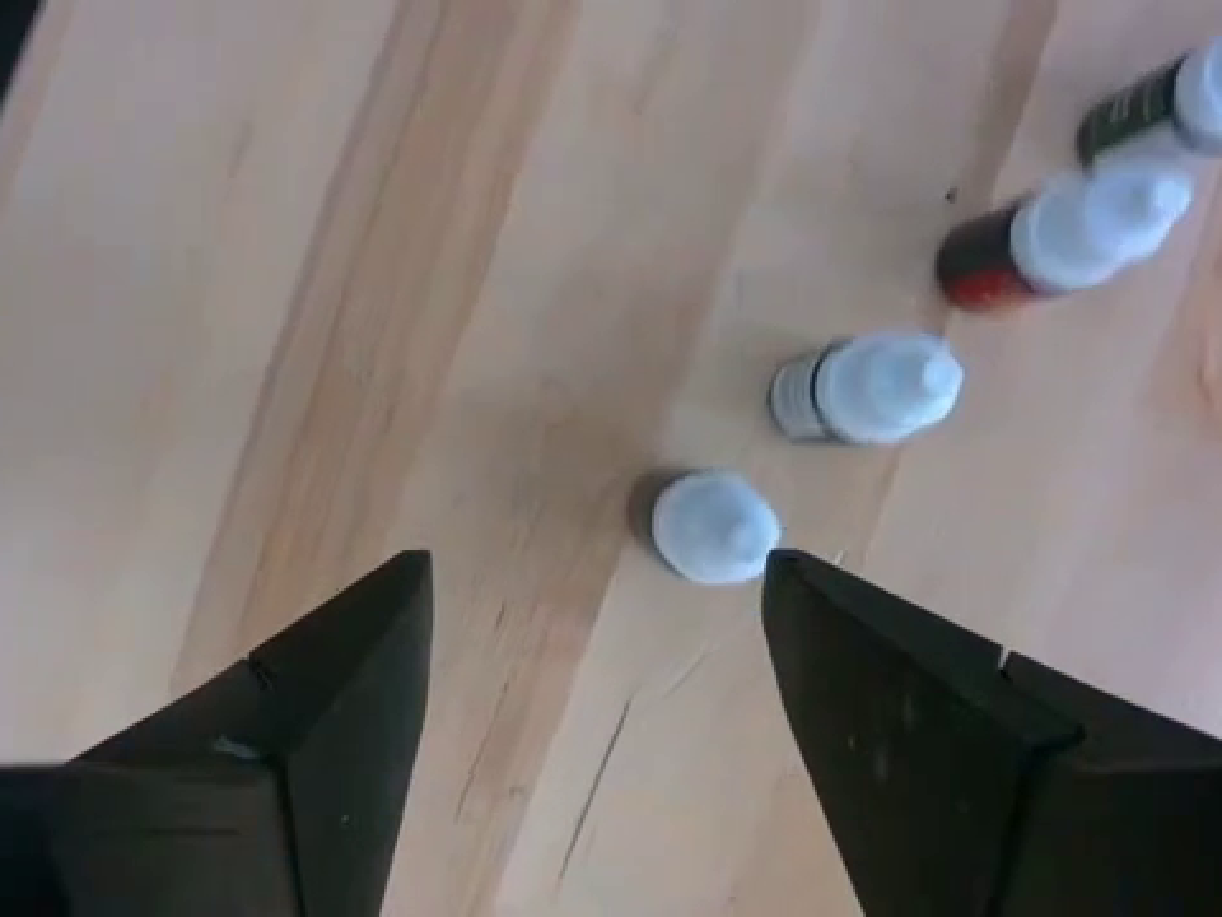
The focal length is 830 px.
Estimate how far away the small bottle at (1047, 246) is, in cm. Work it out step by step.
True size ≈ 4.5 cm
Edges: (944, 295), (1191, 179)
Size in the image = sqrt((1191 - 944)^2 + (295 - 179)^2) = 273 px
Depth = focal length * true size / size in the image = 830 * 4.5 / 273 = 13.7 cm
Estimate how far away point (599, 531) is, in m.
0.162
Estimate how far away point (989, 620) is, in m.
0.165
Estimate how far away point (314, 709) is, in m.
0.065
